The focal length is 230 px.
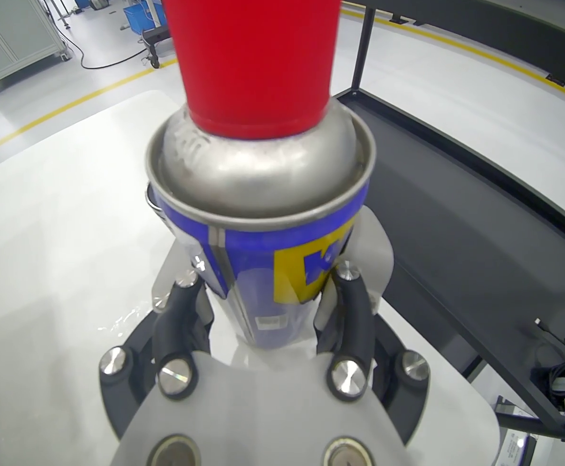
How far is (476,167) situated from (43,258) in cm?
77.8

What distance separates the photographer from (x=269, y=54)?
0.039 meters

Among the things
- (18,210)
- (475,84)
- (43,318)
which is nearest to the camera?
(43,318)

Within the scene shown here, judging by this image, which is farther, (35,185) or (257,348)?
(35,185)

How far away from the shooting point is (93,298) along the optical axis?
0.629 ft

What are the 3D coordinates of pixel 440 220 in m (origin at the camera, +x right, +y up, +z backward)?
(0.316, 0.025, -0.459)

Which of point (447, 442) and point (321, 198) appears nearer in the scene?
point (321, 198)

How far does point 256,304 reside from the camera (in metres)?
0.081

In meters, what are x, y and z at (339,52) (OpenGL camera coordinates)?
(0.432, 1.360, -1.612)

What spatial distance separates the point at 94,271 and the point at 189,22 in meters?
0.246

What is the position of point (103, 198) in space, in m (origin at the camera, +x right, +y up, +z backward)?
(-0.208, 0.039, -0.245)

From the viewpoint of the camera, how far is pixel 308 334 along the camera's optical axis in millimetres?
181

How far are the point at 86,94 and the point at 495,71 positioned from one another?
310.8 cm

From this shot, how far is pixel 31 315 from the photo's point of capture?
18.3 cm

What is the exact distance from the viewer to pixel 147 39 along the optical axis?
5.289 feet

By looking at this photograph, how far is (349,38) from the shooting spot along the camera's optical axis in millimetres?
1725

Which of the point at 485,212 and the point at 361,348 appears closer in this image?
the point at 361,348

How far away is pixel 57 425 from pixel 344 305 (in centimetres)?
23.4

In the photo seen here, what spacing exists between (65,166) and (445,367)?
1.531ft

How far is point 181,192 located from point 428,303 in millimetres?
492

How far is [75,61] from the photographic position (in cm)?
196.8

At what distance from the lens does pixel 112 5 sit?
9.791 feet

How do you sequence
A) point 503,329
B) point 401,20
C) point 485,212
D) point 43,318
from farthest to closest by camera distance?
point 401,20 > point 485,212 > point 503,329 > point 43,318
